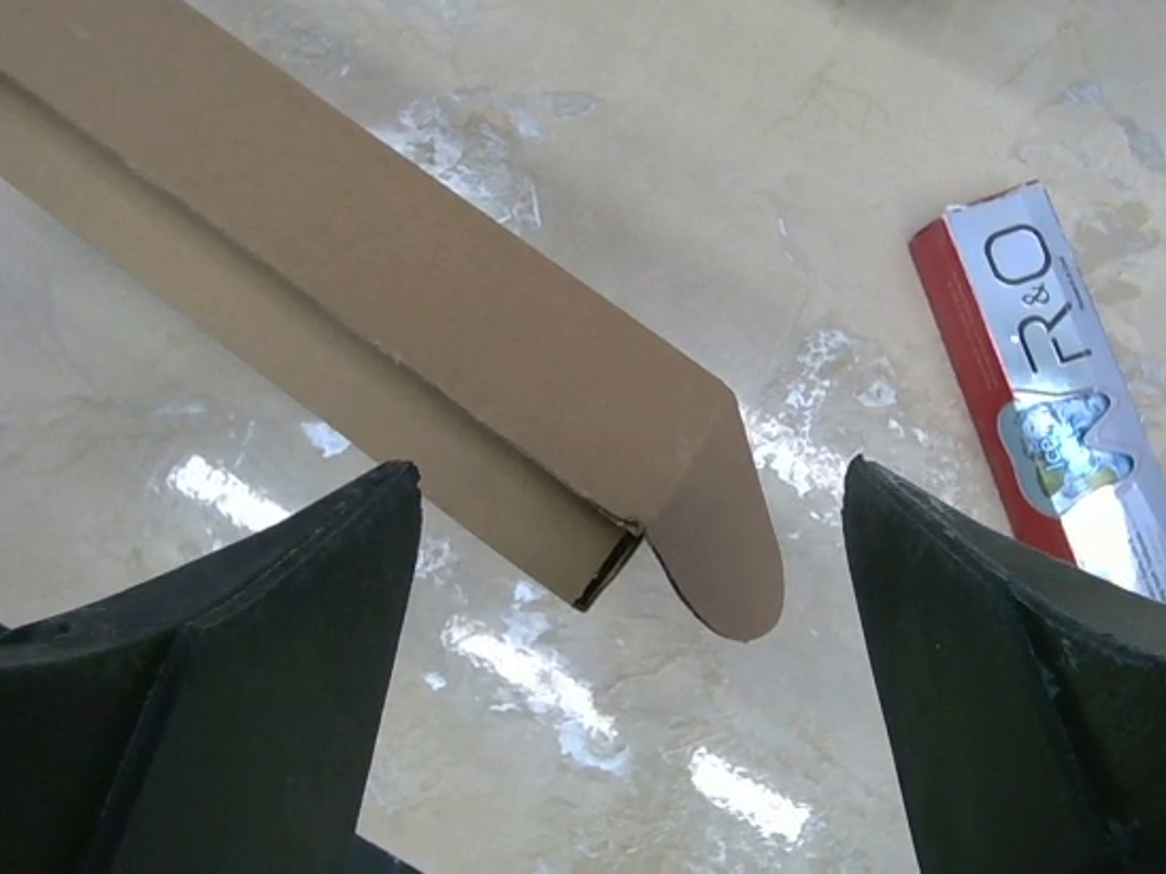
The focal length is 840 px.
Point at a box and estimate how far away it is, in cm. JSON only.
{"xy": [579, 443], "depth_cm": 17.4}
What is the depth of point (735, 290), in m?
0.38
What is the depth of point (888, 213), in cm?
38.7
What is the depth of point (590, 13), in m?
0.40
